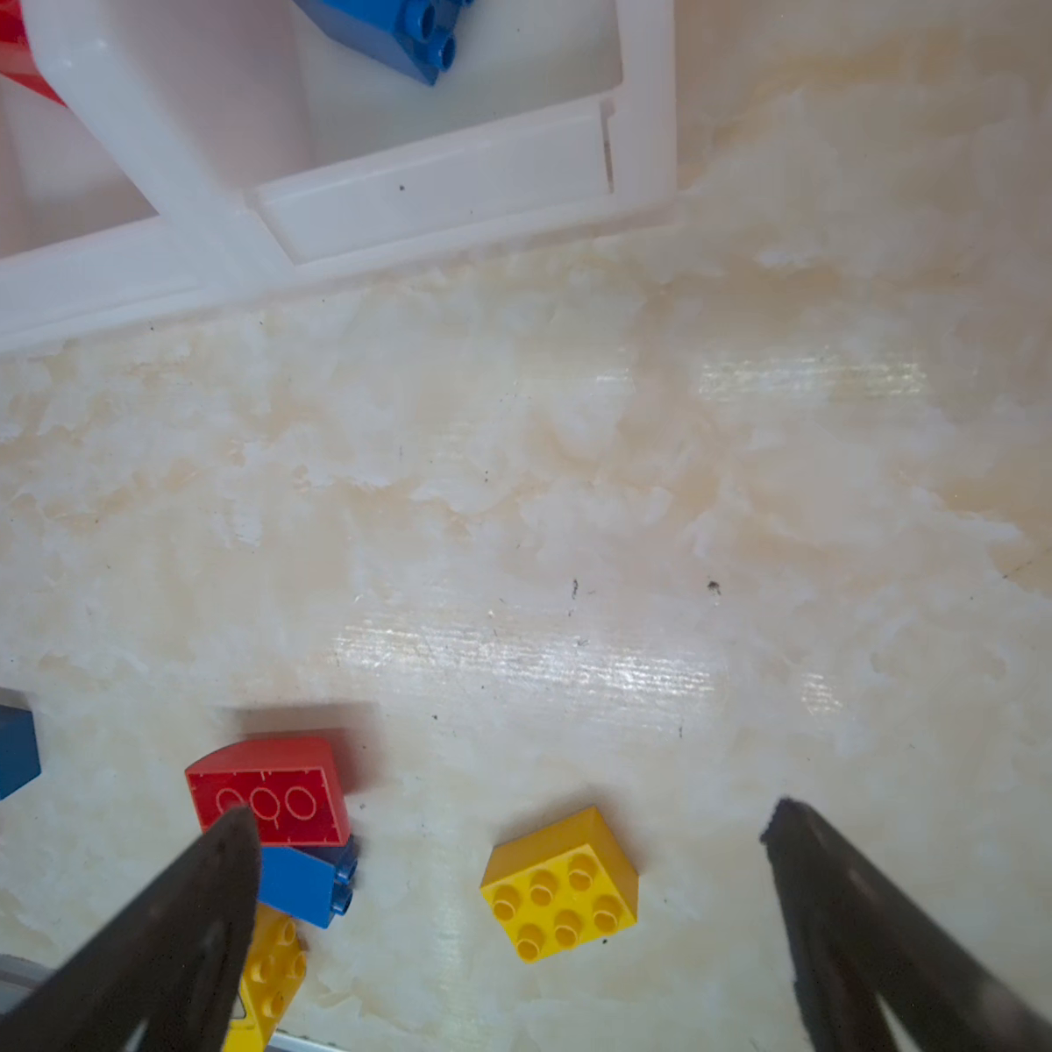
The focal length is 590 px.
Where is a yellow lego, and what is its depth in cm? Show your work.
Location: (561, 882)
Edges: (494, 915), (627, 859)
Size in the image = √((627 - 494)² + (915 - 859)²) = 144 px
Real size ≈ 5.1 cm
Depth = focal length · real size / size in the image = 590 · 5.1 / 144 = 20.9 cm
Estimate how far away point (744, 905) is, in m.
0.21
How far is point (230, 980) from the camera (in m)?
0.09
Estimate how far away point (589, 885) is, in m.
0.20
